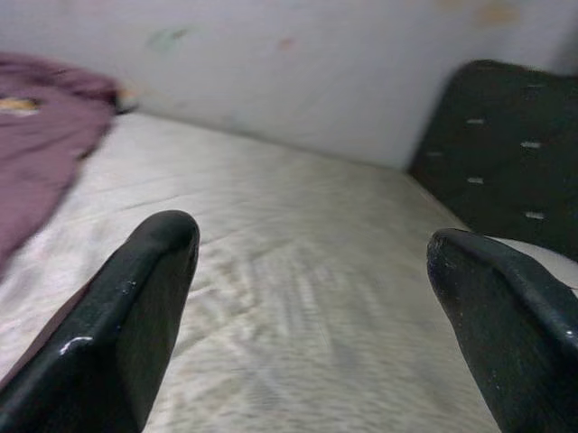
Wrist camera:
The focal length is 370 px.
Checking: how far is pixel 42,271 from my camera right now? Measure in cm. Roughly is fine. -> 59
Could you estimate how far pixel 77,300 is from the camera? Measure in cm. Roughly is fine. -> 6
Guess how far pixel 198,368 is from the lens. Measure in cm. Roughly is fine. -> 52
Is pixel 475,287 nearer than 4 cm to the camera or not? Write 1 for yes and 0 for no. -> 0
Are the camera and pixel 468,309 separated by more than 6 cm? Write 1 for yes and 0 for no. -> 1
